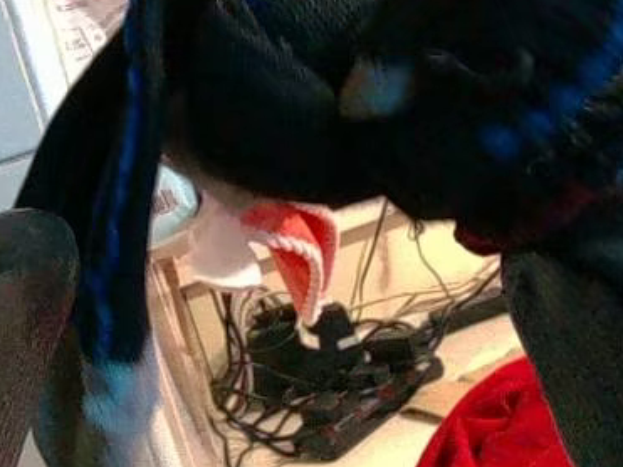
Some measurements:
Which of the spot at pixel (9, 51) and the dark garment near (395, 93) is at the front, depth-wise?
The dark garment near (395, 93).
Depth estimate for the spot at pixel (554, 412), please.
About 94 millimeters.
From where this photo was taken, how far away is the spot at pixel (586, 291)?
About 83 millimeters.
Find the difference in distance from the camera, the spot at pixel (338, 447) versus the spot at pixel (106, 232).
About 725 millimeters.
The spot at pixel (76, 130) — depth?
About 105 millimeters.
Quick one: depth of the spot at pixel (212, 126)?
About 97 millimeters.
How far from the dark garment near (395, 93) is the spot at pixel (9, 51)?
About 304 millimeters.
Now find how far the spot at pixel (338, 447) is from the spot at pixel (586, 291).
About 782 millimeters.
